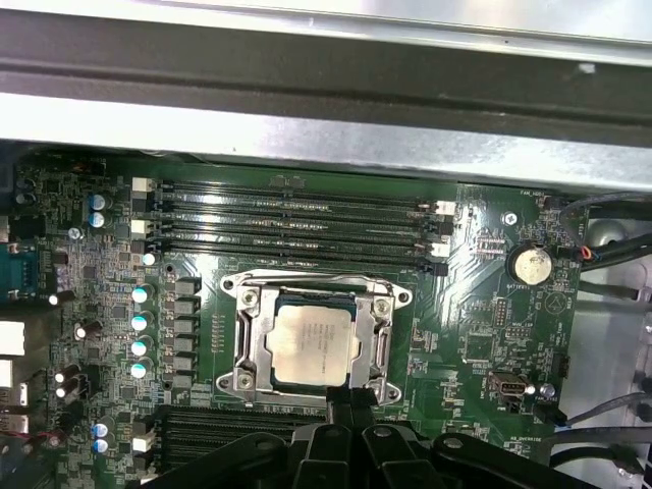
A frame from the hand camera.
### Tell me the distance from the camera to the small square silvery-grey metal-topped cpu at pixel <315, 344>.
Approximately 21.5 cm.

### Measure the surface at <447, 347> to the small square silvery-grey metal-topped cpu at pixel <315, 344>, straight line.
That's roughly 7.5 cm.

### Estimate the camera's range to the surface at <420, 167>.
Looks like 6.6 cm.

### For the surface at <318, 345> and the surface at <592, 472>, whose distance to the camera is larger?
The surface at <592, 472> is the farther one.

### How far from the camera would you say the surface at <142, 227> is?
Maybe 19.5 cm.

